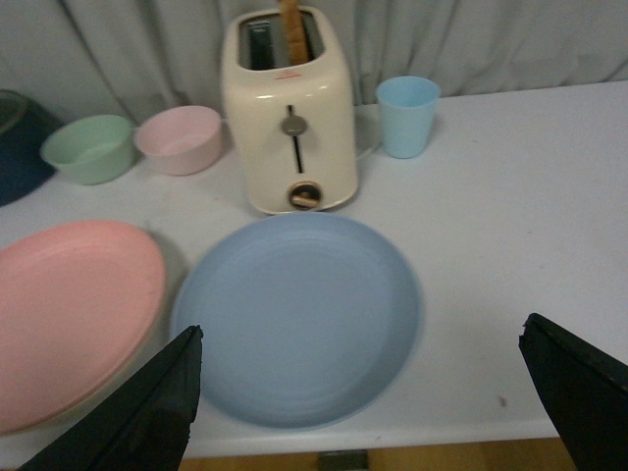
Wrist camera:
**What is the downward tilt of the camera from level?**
~49°.

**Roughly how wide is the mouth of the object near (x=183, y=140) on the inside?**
~107 millimeters.

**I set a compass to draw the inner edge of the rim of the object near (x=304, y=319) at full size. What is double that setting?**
~213 millimeters.

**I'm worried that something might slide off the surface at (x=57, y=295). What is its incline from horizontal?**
~1°.

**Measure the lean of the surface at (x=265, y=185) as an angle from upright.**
~2°.

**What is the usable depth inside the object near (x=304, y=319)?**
~20 millimeters.

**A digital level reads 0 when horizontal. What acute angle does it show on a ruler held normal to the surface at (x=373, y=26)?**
~1°.

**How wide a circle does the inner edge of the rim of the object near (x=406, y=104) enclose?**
~68 millimeters.

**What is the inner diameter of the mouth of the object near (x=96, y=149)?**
~109 millimeters.

